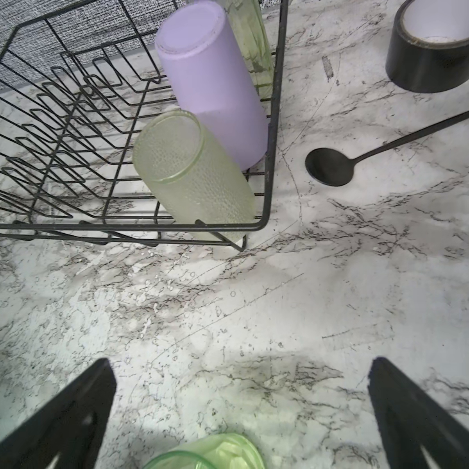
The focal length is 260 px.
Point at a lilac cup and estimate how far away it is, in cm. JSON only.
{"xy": [199, 54], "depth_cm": 19.3}
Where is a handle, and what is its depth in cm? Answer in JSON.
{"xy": [423, 132], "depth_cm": 27.0}
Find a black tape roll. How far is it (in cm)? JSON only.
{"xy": [431, 65], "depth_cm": 26.7}
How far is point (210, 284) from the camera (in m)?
0.29
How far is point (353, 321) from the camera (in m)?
0.23
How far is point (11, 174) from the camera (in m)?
0.49
